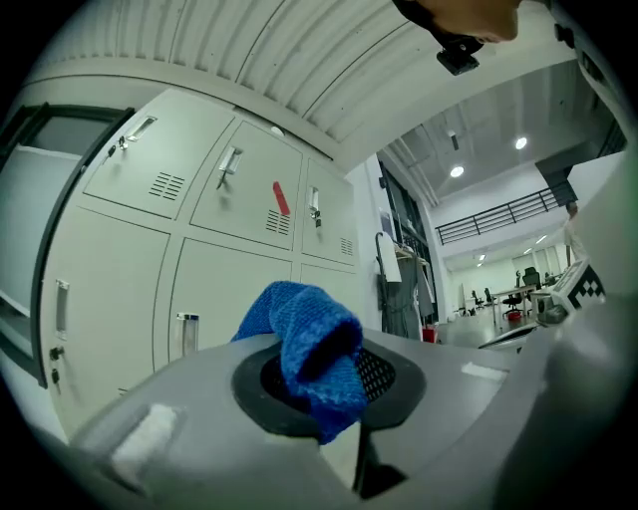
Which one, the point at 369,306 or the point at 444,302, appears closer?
the point at 369,306

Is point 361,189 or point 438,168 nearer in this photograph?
point 361,189

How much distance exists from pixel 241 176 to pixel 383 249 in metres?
1.131

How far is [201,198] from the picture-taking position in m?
0.277

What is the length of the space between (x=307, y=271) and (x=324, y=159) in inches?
56.08

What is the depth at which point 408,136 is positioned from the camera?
312.0 cm

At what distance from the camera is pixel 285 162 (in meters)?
0.471

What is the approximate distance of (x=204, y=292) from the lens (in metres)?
0.249

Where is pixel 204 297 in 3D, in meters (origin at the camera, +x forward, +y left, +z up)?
(0.247, 0.231, -0.091)

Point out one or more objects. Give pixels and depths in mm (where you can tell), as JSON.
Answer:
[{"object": "red tag", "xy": [280, 197], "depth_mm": 428}, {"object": "cloth", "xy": [310, 333]}]

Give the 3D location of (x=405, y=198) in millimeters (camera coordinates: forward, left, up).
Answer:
(4462, -2736, 1741)

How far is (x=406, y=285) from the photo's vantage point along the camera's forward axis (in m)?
1.157

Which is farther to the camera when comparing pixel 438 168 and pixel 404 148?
pixel 438 168

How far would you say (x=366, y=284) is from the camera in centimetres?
137.4

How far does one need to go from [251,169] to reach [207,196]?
153 millimetres

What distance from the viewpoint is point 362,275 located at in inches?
53.68

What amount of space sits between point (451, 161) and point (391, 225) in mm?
4263

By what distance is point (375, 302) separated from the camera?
140.3 centimetres
